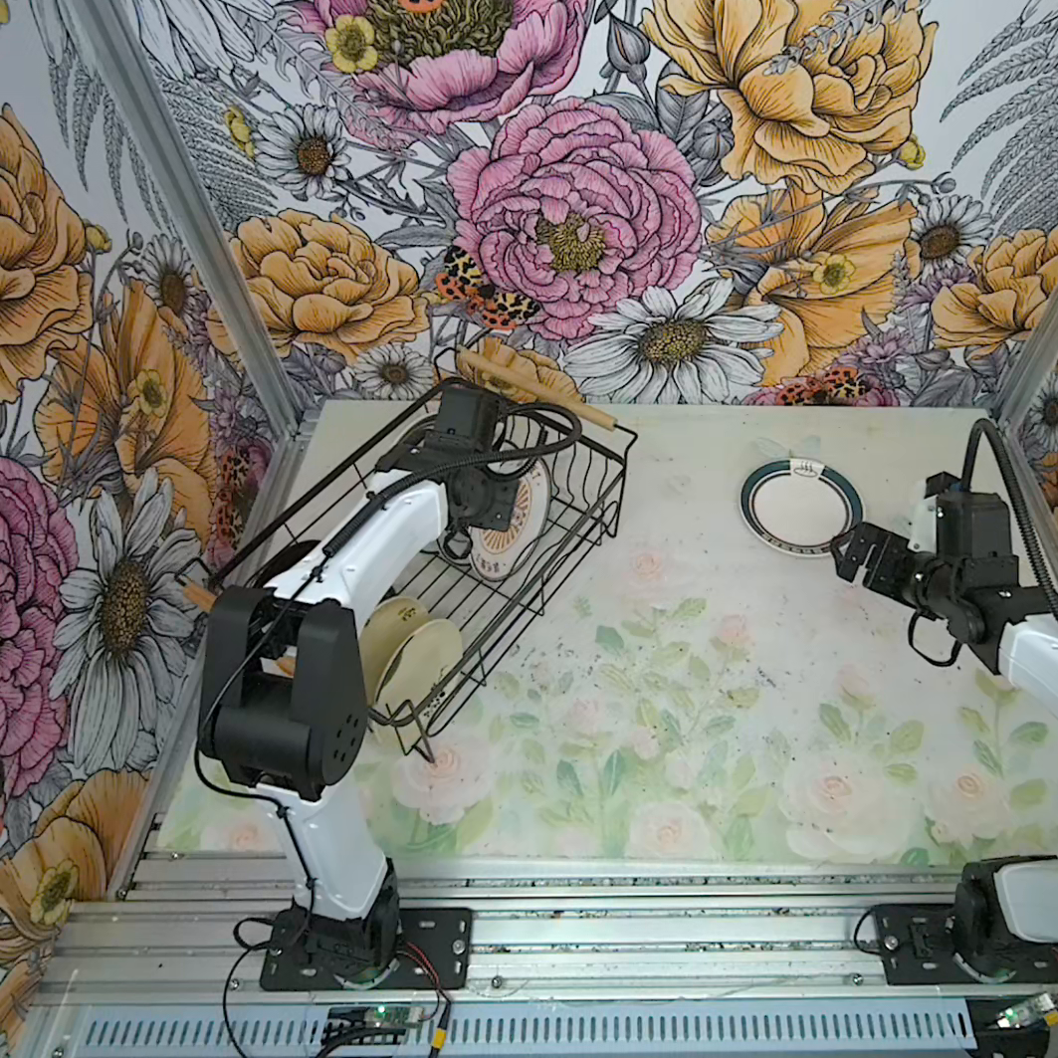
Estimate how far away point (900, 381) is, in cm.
124.7
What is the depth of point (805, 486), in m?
1.15
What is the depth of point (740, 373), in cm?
122.7
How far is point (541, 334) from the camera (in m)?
1.16
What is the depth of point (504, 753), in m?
0.89
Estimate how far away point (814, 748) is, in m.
0.89
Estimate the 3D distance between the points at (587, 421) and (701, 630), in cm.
31.0
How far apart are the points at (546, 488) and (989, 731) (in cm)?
63.4
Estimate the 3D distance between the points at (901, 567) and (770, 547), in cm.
27.9
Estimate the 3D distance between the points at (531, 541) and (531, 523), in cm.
3.2
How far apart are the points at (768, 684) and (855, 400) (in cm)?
55.8
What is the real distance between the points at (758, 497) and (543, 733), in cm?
46.3
